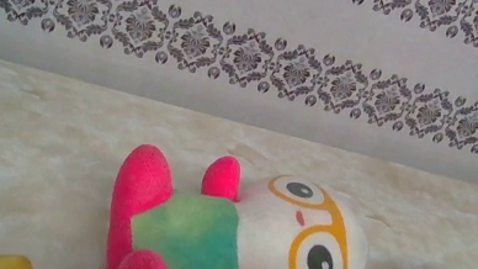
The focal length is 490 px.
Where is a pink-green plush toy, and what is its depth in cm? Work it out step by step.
Pixel: (272, 252)
Edge pixels: (109, 228), (366, 265)
Size in pixels = sqrt((366 - 109)**2 + (265 - 228)**2) = 260 px
Real size ~ 17.9 cm
Distance from the camera = focal length * real size / size in pixels = 490 * 17.9 / 260 = 33.7 cm
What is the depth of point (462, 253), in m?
0.508
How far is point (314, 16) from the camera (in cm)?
52.6
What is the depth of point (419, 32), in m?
0.547
